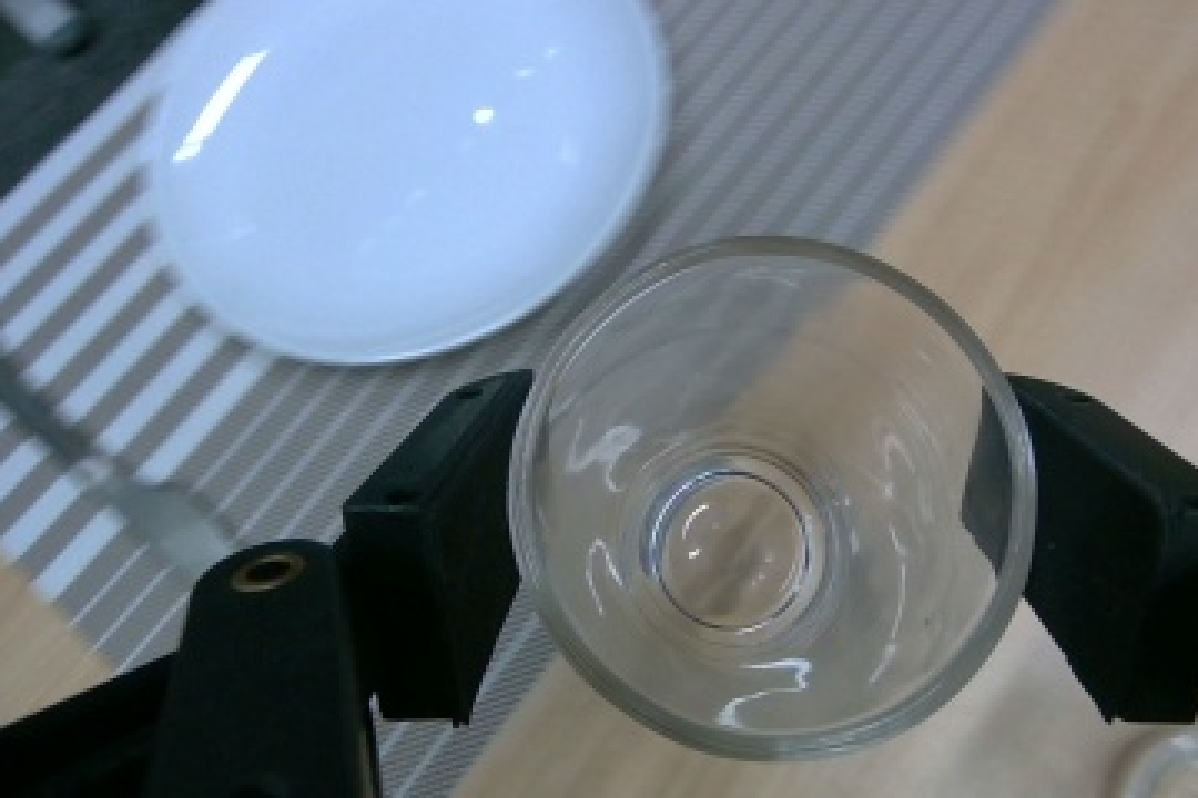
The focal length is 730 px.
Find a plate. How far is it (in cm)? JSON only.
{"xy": [404, 147], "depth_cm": 28.5}
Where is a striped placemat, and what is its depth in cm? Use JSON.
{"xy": [826, 91], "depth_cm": 27.8}
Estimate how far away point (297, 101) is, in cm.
29.3
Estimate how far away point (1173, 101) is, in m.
0.263
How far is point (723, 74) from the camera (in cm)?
28.5
